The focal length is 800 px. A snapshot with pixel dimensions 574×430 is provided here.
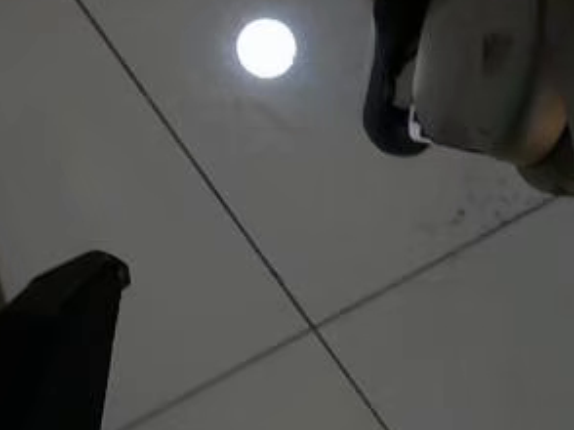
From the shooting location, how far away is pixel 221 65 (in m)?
0.594

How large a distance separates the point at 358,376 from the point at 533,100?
1.605 feet

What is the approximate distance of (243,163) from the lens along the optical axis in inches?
24.65

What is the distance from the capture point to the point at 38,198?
2.074 feet

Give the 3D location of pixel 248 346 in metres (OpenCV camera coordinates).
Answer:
(-0.032, 0.113, 0.689)

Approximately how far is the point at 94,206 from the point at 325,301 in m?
0.205

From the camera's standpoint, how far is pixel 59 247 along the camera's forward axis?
2.124 feet

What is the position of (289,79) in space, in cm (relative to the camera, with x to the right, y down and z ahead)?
(0.3, -10.3, 60.0)

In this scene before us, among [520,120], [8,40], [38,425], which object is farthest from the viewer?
[8,40]

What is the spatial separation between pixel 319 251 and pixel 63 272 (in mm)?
564

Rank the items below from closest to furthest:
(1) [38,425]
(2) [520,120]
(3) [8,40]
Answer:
1. (1) [38,425]
2. (2) [520,120]
3. (3) [8,40]

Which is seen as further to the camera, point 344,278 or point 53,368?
point 344,278

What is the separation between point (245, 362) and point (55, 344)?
0.623m

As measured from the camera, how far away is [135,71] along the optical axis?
596mm

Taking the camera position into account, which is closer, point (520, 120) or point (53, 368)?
point (53, 368)

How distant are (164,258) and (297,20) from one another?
0.726 feet

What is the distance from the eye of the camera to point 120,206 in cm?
63.7

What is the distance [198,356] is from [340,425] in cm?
14.6

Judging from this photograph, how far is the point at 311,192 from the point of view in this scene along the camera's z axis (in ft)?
2.089

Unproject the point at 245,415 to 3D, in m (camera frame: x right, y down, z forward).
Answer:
(-0.037, 0.178, 0.717)

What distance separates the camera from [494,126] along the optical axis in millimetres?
276

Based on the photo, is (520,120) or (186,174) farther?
(186,174)

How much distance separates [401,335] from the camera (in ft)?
2.265
